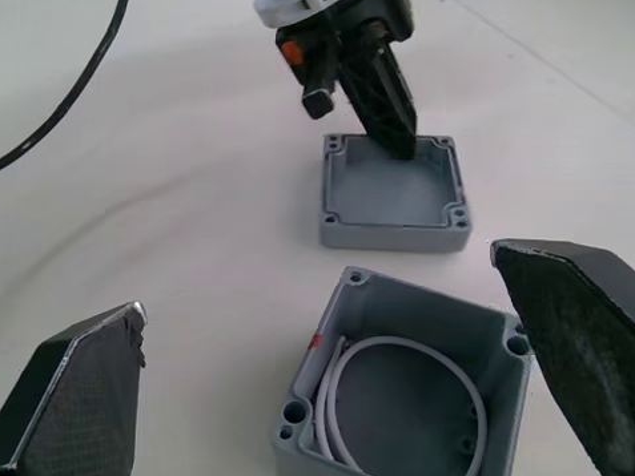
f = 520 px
The real-world distance between pixel (425, 245) and the shallow square grey plastic lid at (396, 193) is approximately 3.4 centimeters.
The distance between the lens and pixel (575, 368) is 7.9 centimeters.
Between the shallow square grey plastic lid at (396, 193) and pixel (478, 444), the lens is nearest to pixel (478, 444).
The direct distance between pixel (478, 444) and pixel (575, 368) works out to 11.1 centimeters.
Between pixel (425, 245) and pixel (348, 427), the one lying at greater depth is pixel (425, 245).
Along the camera's viewing axis, pixel (345, 247) is 24.7 centimeters out.
